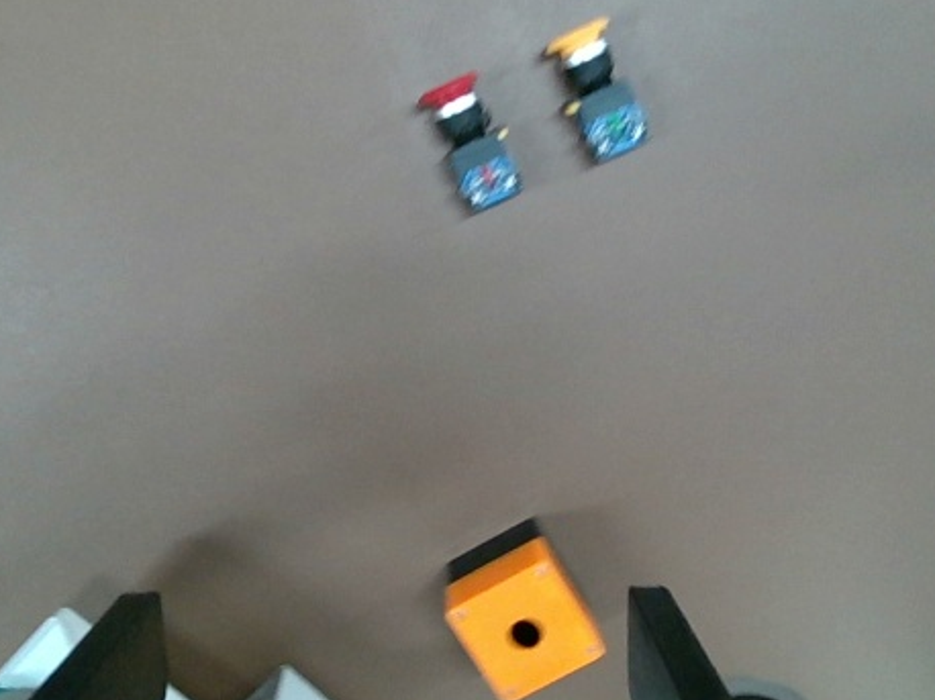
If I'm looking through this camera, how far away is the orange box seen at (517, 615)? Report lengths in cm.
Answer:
49.8 centimeters
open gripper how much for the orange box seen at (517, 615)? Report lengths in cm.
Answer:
8.0 centimeters
